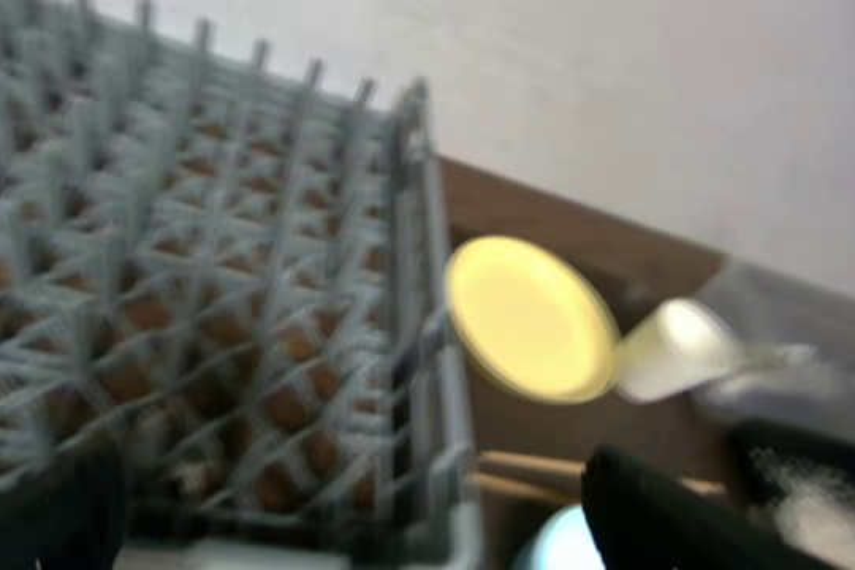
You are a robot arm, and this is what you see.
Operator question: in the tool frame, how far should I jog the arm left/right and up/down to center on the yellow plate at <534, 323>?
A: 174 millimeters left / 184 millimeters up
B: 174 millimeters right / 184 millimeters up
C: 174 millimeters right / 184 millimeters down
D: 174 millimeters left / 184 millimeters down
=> C
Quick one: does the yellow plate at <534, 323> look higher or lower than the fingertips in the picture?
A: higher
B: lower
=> A
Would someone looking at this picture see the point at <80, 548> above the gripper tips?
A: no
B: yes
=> A
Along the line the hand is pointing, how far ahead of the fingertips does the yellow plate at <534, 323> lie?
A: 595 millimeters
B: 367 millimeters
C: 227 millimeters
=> B
